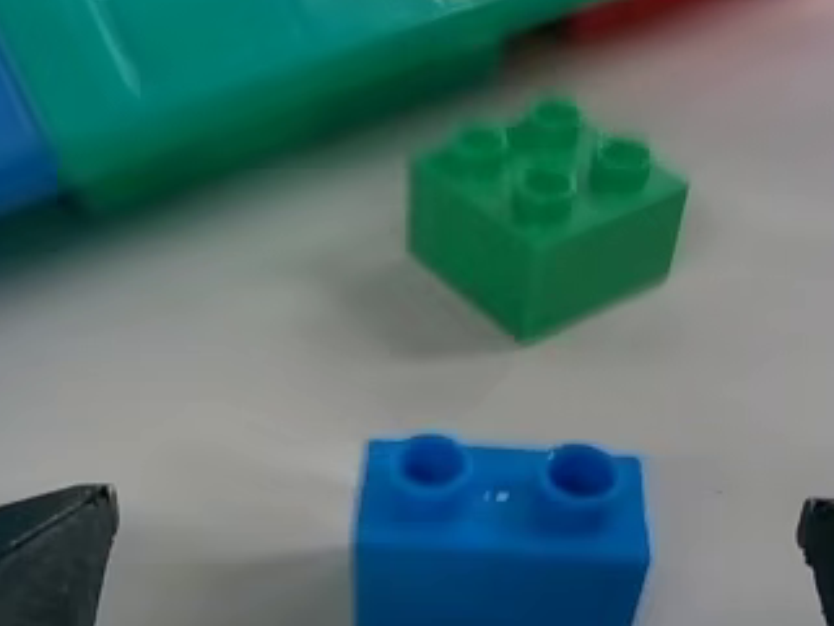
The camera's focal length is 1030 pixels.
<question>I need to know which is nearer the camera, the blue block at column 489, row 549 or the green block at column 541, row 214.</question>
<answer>blue block</answer>
